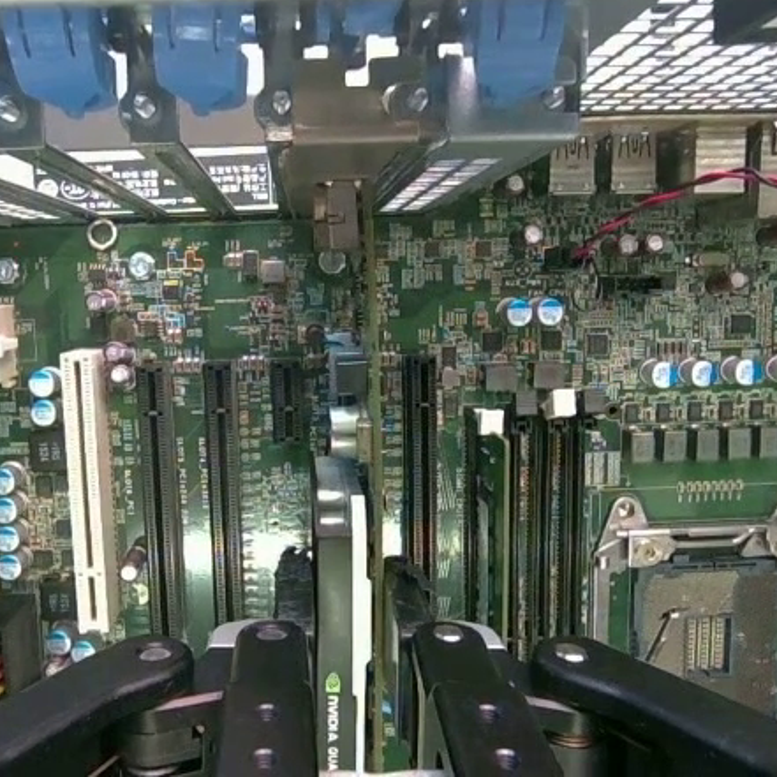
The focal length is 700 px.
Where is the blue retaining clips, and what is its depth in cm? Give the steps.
Pixel: (207, 48)
Endpoints: (155, 58), (244, 58)
Size in the image = 244 - 155 = 89 px
True size ≈ 1.2 cm
Depth = focal length × true size / size in the image = 700 × 1.2 / 89 = 9.4 cm
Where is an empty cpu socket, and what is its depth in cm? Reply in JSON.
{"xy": [707, 603], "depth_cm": 22.5}
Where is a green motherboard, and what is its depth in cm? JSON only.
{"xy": [575, 356], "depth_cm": 21.8}
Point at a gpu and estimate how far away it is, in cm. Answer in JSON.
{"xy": [342, 548], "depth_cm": 14.5}
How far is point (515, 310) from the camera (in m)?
0.208
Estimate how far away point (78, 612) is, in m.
0.220
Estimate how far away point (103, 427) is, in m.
0.212
